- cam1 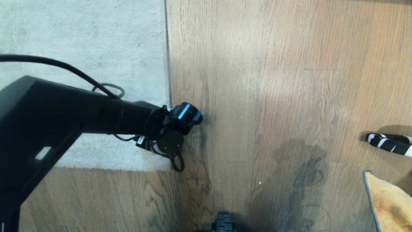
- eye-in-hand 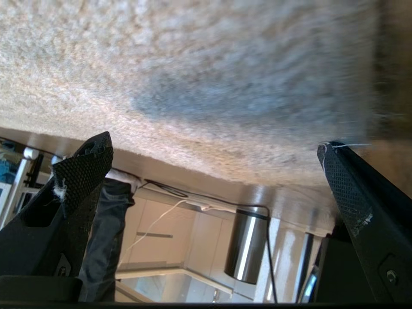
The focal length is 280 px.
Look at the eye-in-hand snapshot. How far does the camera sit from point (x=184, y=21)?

0.072 m

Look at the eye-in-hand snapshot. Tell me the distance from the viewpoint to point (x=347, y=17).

0.060 m

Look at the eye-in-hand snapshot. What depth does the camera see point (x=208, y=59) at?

0.086 m

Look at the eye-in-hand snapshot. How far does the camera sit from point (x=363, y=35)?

0.064 m

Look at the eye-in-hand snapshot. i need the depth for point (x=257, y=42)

0.074 m

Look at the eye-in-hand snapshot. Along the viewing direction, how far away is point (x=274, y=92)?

0.097 m

